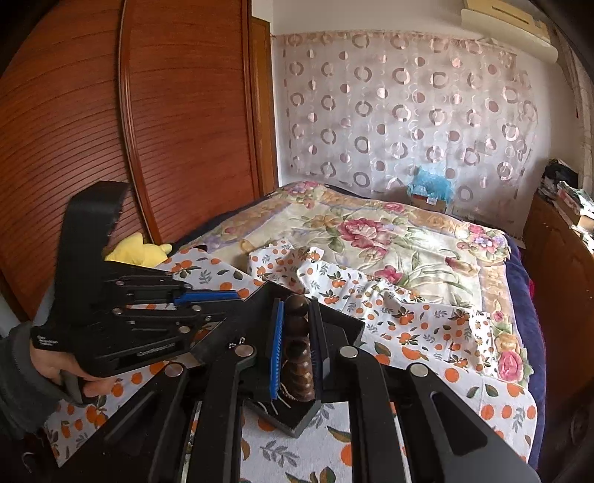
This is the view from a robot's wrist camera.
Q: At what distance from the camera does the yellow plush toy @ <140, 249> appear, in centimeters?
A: Approximately 59.7 cm.
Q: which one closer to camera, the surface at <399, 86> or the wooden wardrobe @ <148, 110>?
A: It looks like the wooden wardrobe @ <148, 110> is nearer.
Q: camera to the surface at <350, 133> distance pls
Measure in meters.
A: It's 1.768 m away.
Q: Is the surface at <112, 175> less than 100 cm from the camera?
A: yes
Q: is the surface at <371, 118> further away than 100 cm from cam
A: yes
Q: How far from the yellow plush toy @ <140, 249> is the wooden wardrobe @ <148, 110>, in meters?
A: approx 0.552 m
